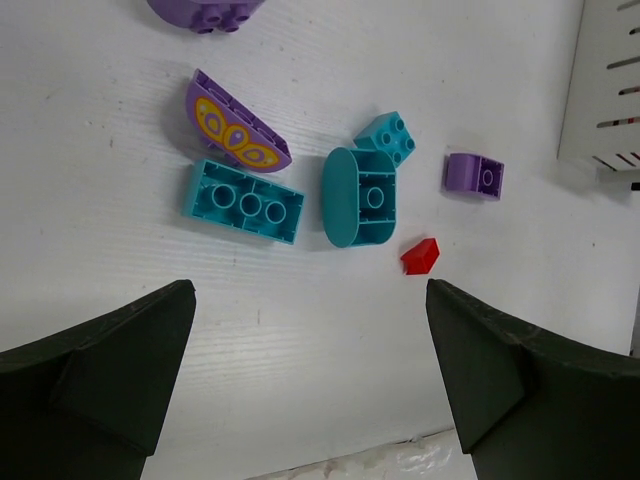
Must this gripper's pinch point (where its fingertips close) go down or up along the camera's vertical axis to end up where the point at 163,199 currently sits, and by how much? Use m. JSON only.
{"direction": "up", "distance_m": 0.041}

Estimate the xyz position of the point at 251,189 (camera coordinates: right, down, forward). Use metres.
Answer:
(-0.040, -0.031, 0.219)

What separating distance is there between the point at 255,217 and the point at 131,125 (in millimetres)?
80

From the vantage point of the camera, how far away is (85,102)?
0.189m

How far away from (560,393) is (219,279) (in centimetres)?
19.7

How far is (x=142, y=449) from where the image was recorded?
0.109 m

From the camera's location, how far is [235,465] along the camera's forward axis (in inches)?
9.86

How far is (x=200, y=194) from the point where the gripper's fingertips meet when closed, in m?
0.095

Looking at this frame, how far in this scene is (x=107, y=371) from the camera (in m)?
0.092

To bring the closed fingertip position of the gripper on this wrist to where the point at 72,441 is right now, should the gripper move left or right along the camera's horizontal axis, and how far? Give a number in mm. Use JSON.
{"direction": "left", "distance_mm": 46}

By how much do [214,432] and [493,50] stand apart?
1.265ft

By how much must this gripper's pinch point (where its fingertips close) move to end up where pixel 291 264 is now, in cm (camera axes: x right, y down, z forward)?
(-1.5, -0.4, 11.0)

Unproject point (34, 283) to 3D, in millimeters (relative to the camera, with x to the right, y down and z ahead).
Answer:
(-137, 18, 184)

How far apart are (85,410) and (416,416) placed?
1.022 ft

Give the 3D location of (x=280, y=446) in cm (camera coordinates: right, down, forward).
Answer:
(-2.9, 13.8, 26.8)

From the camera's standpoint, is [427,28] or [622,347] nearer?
[427,28]

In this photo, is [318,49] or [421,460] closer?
[318,49]

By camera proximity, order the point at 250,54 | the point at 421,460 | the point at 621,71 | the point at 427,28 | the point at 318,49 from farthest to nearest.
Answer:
1. the point at 621,71
2. the point at 421,460
3. the point at 427,28
4. the point at 318,49
5. the point at 250,54

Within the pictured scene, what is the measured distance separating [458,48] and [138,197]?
282mm

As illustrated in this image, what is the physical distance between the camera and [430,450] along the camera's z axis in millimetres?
351

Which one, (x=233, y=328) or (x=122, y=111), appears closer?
(x=122, y=111)

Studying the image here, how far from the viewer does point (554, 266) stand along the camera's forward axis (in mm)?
447

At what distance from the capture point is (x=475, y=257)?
0.365m

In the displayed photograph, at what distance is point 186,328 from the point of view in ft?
0.471

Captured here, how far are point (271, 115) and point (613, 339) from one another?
58.9 centimetres

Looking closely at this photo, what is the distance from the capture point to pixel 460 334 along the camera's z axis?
0.114 metres

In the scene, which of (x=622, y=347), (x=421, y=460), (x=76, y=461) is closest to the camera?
(x=76, y=461)
